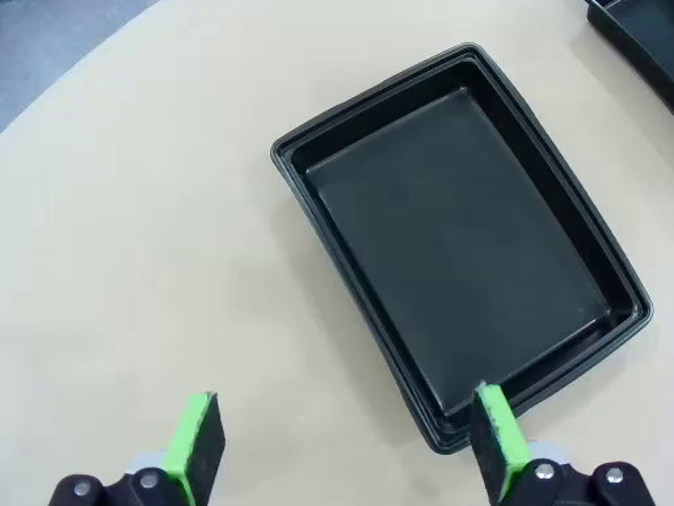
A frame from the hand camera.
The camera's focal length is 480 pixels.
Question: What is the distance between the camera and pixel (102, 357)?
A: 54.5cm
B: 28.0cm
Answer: B: 28.0cm

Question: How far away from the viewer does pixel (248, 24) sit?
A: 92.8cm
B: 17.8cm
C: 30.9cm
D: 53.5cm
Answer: C: 30.9cm

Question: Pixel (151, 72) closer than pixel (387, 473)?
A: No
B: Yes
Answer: A: No

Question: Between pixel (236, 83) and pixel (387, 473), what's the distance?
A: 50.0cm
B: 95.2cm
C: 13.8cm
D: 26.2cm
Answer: D: 26.2cm

